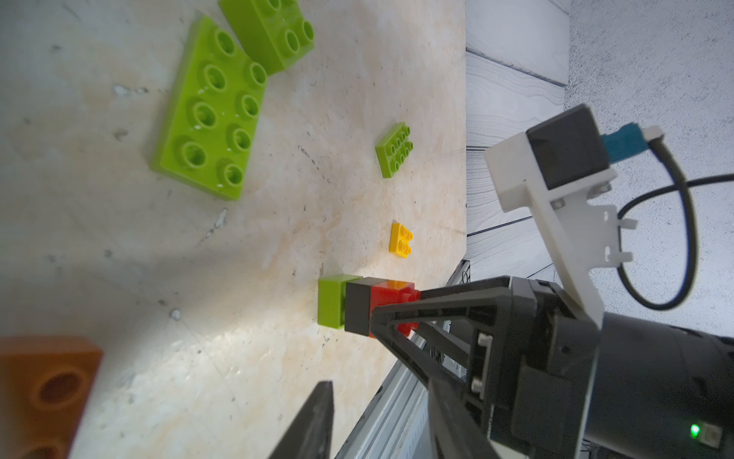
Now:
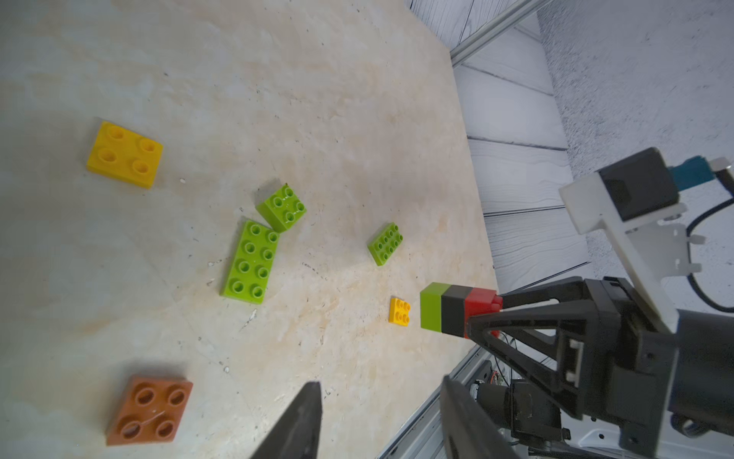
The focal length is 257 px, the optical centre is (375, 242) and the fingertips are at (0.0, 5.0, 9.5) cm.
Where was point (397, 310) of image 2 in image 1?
[400, 239]
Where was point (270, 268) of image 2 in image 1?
[253, 137]
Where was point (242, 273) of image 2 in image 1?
[201, 128]
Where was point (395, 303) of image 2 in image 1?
[399, 229]
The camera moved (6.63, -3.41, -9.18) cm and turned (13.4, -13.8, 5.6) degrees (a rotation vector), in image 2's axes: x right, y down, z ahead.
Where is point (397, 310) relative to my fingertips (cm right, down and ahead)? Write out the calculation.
In image 1: (400, 239)
Lens distortion: small
Corrected for the turn = (400, 239) rotated by (-13.4, 13.8, -5.6) degrees = (470, 296)
Disparity in x = 470 − 397 = 73 px
Pixels from centre = 470 − 375 = 95 px
Depth = (focal length × move right − pixels from centre × move ahead) ÷ disparity = (257 × 6.63 − 95 × (-9.18)) ÷ 73 = (1703.91 − (-872.1)) ÷ 73 = 2576.01 ÷ 73 = 35.3 cm
Right of the camera ≈ 2.9 cm
Down from the camera ≈ 8.7 cm
From the fingertips = (right, down, depth) − fingertips = (2.9, 8.7, 35.3) − (0.0, 5.0, 9.5) = (2.9, 3.7, 25.8) cm
Between the fingers? no
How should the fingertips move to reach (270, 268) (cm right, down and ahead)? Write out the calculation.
In image 1: (253, 137)
Lens distortion: small, but non-square pixels can throw off triangulation
Depth ≈ 23.6 cm
Right of the camera ≈ -9.7 cm
Down from the camera ≈ 2.2 cm
From the fingertips = (right, down, depth) − fingertips = (-9.7, 2.2, 23.6) − (0.0, 5.0, 9.5) = (-9.7, -2.8, 14.1) cm
Between the fingers? no
